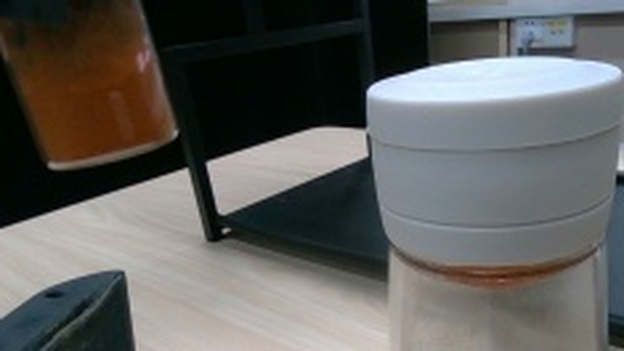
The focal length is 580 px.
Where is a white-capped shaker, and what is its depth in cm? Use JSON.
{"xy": [495, 317], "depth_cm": 12.9}
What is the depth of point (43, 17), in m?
0.216
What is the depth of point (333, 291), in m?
0.330
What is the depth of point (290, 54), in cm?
143.9
